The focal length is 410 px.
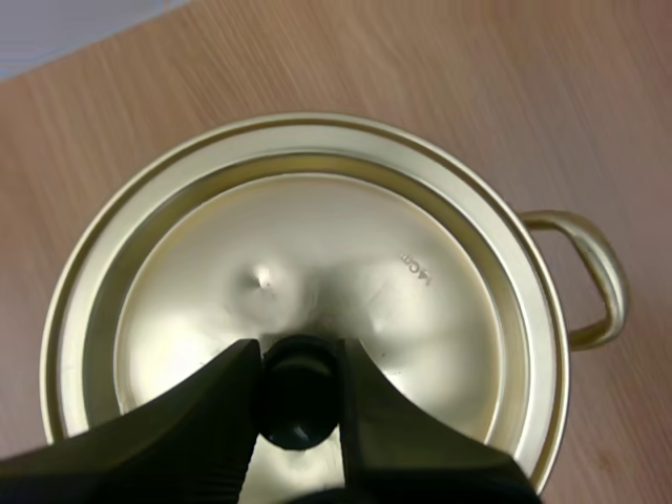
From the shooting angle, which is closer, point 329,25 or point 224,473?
point 224,473

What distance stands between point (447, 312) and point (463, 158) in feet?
0.366

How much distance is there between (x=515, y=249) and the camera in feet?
0.456

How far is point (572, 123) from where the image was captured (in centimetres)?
22.5

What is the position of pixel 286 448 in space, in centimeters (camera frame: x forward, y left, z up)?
(11.5, 1.6, -5.6)

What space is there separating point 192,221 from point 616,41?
24.5 centimetres

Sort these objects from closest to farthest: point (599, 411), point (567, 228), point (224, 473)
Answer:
point (224, 473), point (567, 228), point (599, 411)

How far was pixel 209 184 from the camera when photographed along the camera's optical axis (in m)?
0.145

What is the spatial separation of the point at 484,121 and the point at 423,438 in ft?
0.665

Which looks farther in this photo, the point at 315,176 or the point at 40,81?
the point at 40,81

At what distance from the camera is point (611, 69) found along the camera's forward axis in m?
0.225

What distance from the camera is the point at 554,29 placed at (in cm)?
22.6

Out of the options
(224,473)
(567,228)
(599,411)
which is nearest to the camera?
(224,473)

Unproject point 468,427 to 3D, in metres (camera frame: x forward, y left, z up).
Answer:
(0.145, -0.045, -0.063)

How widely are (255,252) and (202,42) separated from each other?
0.151m

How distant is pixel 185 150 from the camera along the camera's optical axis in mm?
142

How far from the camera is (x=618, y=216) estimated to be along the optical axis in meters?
0.224

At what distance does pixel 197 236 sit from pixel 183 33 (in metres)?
0.148

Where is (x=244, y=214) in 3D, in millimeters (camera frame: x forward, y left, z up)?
(148, 36, 13)

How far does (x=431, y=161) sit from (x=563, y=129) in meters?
0.129

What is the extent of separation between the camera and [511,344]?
14.3 cm

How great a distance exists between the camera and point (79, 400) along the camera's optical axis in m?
0.136

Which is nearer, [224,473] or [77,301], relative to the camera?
[224,473]
